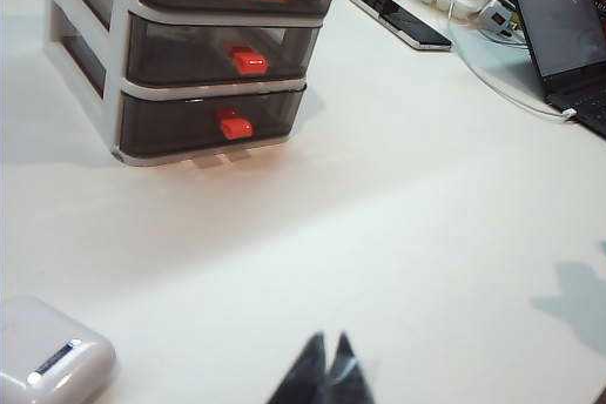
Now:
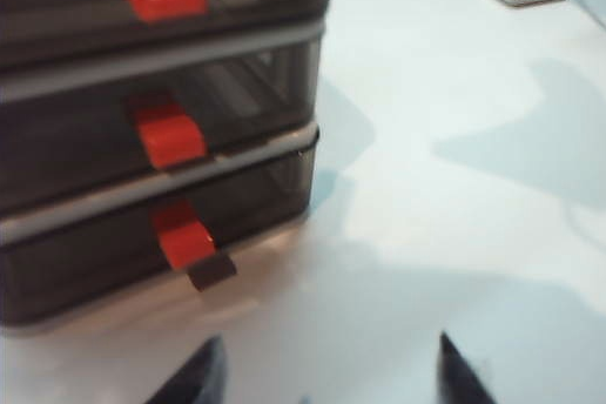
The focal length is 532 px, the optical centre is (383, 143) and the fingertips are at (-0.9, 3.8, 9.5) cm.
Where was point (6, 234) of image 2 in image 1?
[161, 94]
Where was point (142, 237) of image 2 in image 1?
[210, 121]
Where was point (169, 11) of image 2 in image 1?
out of view
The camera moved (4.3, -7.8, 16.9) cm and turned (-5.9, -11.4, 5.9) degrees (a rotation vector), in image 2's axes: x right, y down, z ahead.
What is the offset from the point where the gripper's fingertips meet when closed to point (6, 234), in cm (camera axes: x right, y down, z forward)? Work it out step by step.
Match in image 1: (161, 94)
Lens distortion: small
With the camera's turn undone = (161, 94) rotated by (5.9, 11.4, -5.9) degrees = (269, 59)
Disparity in x = 269 - 6 = 263 px
Pixels from centre = 269 - 383 = -114 px
Depth = (focal length × move right - pixels from centre × move ahead) / disparity = (532 × 4.3 - (-114) × 16.9) / 263 = (2287.6 - (-1926.6)) / 263 = 4214.2 / 263 = 16.0 cm
Right of the camera = (x - centre x) × depth / focal length = (6 - 383) × 16.0 / 532 = -11.3 cm
Down from the camera = (y - centre y) × depth / focal length = (234 - 143) × 16.0 / 532 = 2.7 cm
From the fingertips = (right, down, depth) - fingertips = (-11.3, 2.7, 16.0) - (-0.9, 3.8, 9.5) = (-10.4, -1.1, 6.5) cm
Between the fingers? no
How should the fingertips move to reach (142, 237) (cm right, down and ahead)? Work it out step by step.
Match in image 1: (210, 121)
Lens distortion: small
With the camera's turn undone = (210, 121) rotated by (5.9, 11.4, -5.9) degrees = (316, 80)
Disparity in x = 316 - 142 = 174 px
Pixels from centre = 316 - 383 = -67 px
Depth = (focal length × move right - pixels from centre × move ahead) / disparity = (532 × 4.3 - (-67) × 16.9) / 174 = (2287.6 - (-1132.3)) / 174 = 3419.9 / 174 = 19.7 cm
Right of the camera = (x - centre x) × depth / focal length = (142 - 383) × 19.7 / 532 = -8.9 cm
Down from the camera = (y - centre y) × depth / focal length = (237 - 143) × 19.7 / 532 = 3.5 cm
From the fingertips = (right, down, depth) - fingertips = (-8.9, 3.5, 19.7) - (-0.9, 3.8, 9.5) = (-8.0, -0.3, 10.2) cm
Between the fingers? no
